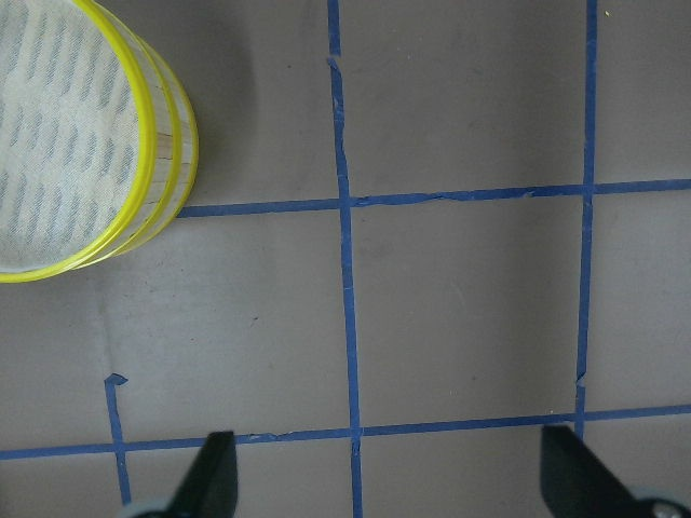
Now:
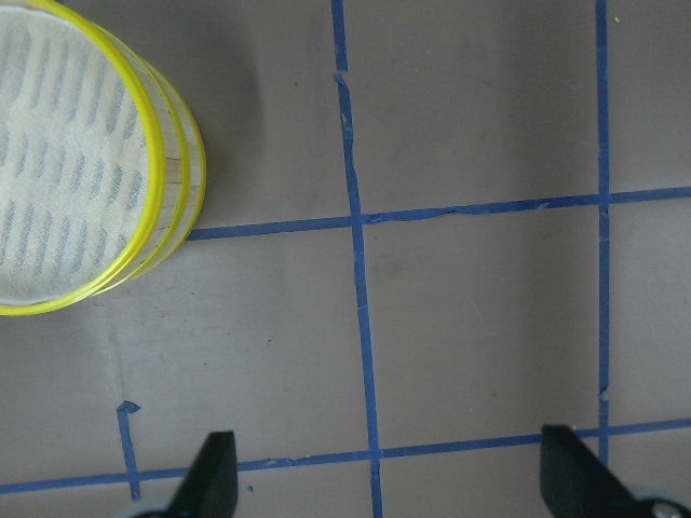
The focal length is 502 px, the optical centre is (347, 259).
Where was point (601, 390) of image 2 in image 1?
[579, 376]
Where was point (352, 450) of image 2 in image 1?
[334, 427]
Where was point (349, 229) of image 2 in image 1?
[337, 211]
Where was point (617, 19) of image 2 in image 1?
[607, 13]
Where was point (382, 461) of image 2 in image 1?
[363, 439]
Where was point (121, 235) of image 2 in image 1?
[111, 208]
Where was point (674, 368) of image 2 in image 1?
[650, 358]
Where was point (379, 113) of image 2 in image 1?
[370, 98]
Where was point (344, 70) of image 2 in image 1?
[337, 54]
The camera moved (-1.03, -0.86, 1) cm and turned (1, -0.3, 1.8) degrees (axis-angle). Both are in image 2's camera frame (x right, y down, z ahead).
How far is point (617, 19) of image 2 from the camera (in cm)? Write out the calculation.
In image 1: (607, 13)
Lens distortion: small
Corrected for the turn = (607, 13) rotated by (-1, 0.3, -1.8) degrees = (600, 15)
Shift in x = 600 − 617 = -17 px
Pixels from centre = 600 − 347 = 253 px
Depth = (focal length × move right − pixels from centre × move ahead) ÷ shift = (502 × (-1.03) − 253 × 1) ÷ (-17) = (-517.06 − 253) ÷ (-17) = -770.06 ÷ (-17) = 45.3 cm
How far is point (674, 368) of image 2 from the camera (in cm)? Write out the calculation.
In image 1: (650, 358)
Lens distortion: small
Corrected for the turn = (650, 358) rotated by (-1, 0.3, -1.8) degrees = (658, 358)
Shift in x = 658 − 674 = -16 px
Pixels from centre = 658 − 347 = 311 px
Depth = (focal length × move right − pixels from centre × move ahead) ÷ shift = (502 × (-1.03) − 311 × 1) ÷ (-16) = (-517.06 − 311) ÷ (-16) = -828.06 ÷ (-16) = 51.8 cm
